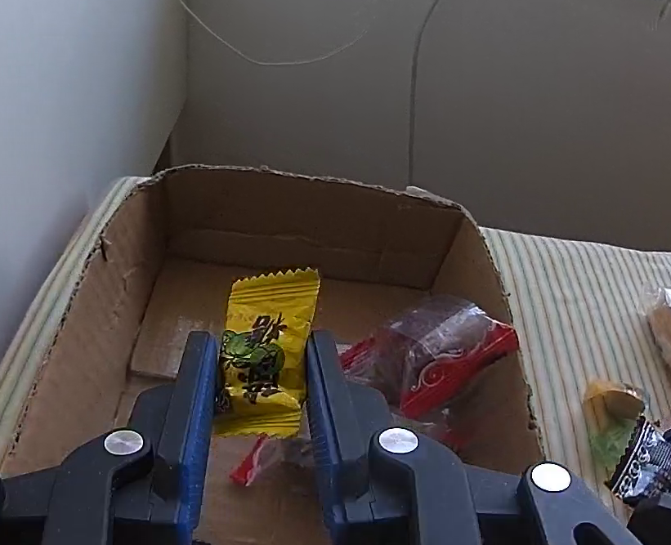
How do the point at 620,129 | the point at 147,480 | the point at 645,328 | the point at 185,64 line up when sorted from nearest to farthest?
the point at 147,480 < the point at 645,328 < the point at 185,64 < the point at 620,129

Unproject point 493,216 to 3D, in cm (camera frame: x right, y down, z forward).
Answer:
(24.5, -8.0, 74.8)

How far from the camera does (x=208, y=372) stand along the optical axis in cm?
10.3

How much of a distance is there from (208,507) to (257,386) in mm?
103

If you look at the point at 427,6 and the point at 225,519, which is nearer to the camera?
the point at 225,519

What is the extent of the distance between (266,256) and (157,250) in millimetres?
59

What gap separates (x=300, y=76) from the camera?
0.60 meters

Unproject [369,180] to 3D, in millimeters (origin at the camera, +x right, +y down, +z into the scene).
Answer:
(49, -130, 706)

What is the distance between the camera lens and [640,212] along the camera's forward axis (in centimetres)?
75.3

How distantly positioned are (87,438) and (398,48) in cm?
55.1

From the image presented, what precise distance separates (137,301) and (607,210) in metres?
0.76

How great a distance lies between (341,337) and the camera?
0.26m

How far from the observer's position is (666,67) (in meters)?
0.57

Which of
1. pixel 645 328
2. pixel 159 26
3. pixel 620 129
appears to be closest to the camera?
pixel 645 328

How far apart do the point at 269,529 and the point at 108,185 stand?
1.049 feet

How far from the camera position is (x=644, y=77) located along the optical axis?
0.59 metres

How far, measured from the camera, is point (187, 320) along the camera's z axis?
0.24 m

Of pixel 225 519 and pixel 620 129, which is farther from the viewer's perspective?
pixel 620 129

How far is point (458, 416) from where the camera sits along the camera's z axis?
0.22m

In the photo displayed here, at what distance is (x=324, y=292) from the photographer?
27.4 cm

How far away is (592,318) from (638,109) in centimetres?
50.1

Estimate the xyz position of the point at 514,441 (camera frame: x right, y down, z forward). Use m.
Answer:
(0.069, 0.065, 0.177)
